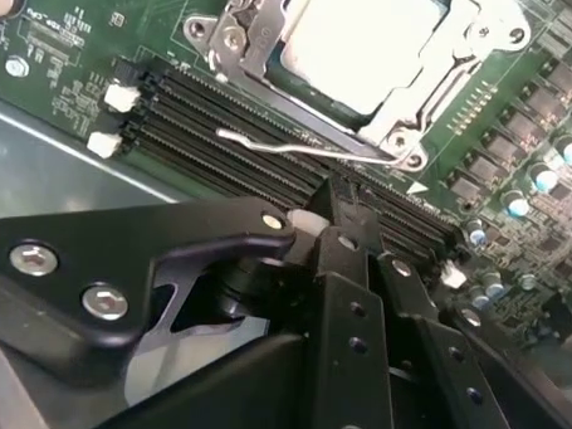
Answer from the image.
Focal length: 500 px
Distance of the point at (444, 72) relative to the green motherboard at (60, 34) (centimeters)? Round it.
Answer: About 13 cm
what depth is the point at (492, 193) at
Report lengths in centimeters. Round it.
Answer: About 20 cm
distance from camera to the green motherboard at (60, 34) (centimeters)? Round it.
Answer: About 18 cm
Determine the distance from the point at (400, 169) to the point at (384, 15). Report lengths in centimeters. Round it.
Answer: About 6 cm
